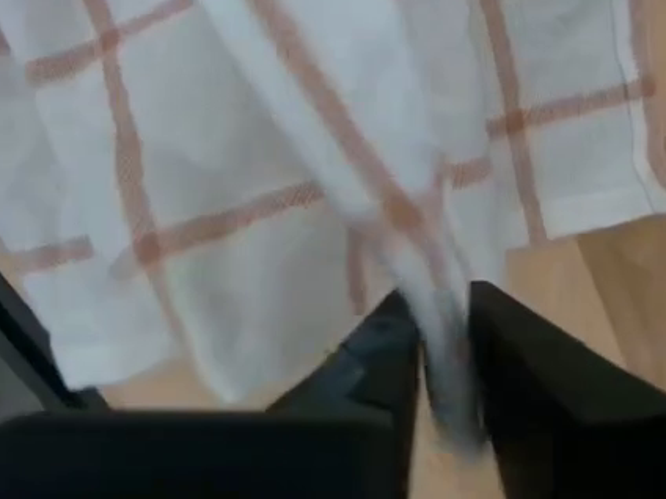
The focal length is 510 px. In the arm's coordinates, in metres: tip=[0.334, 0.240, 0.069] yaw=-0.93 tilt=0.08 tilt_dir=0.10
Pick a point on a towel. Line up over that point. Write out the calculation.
Towel: pixel (426, 278)
Spot straight below the gripper: (446, 307)
Gap right in the image ≈ -0.006 m
Gap up in the image ≈ 0.011 m
Image right, in the arm's axes = (cos(yaw), sin(yaw)) = (cos(-0.93), sin(-0.93)) = (0.598, -0.802)
Image up, in the arm's axes = (-sin(yaw), cos(yaw)) = (0.802, 0.598)
Move = gap right × image right + gap up × image up = -0.006 × (0.598, -0.802) + 0.011 × (0.802, 0.598) = (0.005, 0.011) m
Goal = tip + move = (0.334, 0.240) + (0.005, 0.011) = (0.339, 0.251) m
Distance to move = √(0.005² + 0.011²) = 0.012 m
Already lined up (within 0.02 m)? 0.012 < 0.02, so yes
